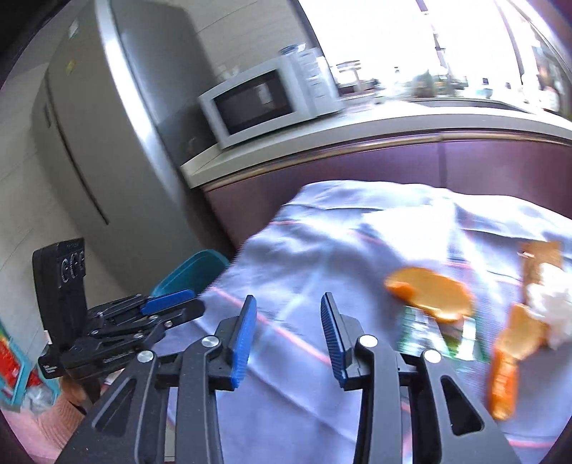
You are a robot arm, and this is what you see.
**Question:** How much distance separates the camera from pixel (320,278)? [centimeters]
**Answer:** 23.4 centimetres

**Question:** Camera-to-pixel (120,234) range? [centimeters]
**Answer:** 76.0 centimetres

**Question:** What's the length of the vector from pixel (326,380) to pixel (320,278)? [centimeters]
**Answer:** 11.2 centimetres

